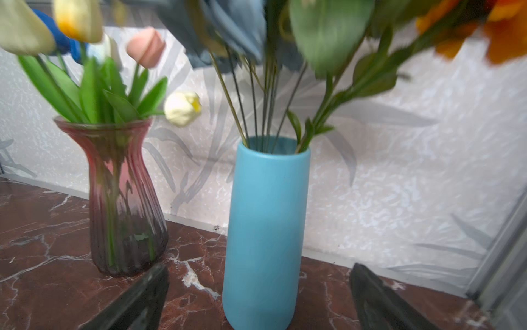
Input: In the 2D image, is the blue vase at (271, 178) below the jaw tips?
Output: no
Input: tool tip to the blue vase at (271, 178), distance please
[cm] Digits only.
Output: 8
